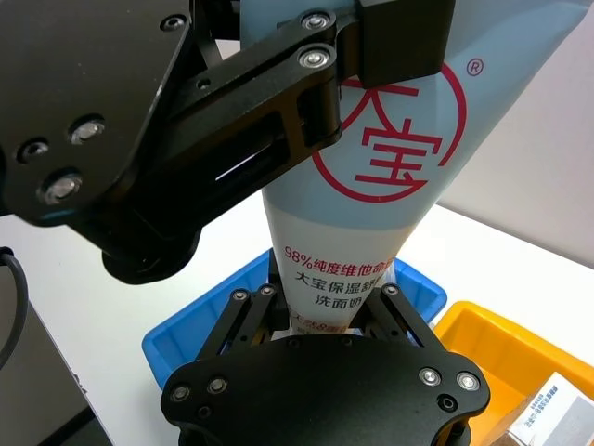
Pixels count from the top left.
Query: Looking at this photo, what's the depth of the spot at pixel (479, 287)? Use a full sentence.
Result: The distance between the lens and the spot at pixel (479, 287) is 42.3 centimetres.
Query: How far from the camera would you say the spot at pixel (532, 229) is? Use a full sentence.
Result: Relative to the camera, the spot at pixel (532, 229) sits at a depth of 46.7 centimetres.
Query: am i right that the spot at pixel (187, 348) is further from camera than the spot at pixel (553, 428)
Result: yep
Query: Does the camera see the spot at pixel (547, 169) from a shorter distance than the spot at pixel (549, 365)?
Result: nope
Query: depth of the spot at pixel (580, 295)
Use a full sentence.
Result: The camera depth at the spot at pixel (580, 295) is 39.8 centimetres.
